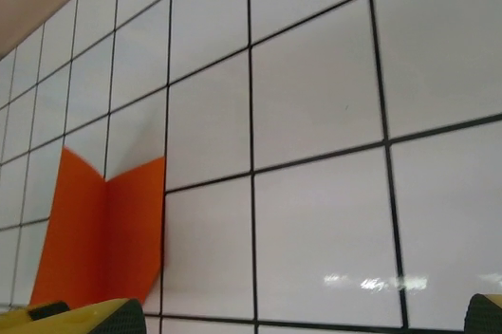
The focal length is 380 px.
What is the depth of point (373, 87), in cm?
22.1
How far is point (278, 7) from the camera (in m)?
0.276
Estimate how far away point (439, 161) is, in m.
0.192
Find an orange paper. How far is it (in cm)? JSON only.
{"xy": [103, 235], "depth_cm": 35.3}
